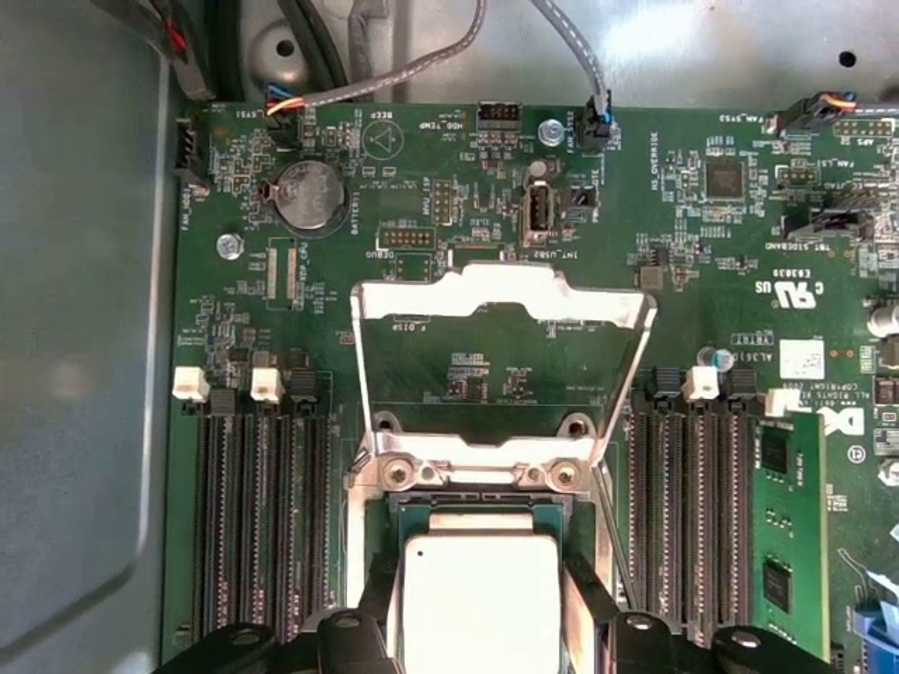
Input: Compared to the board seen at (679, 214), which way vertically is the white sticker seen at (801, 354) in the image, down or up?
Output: Down
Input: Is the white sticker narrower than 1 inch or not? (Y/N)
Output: Y
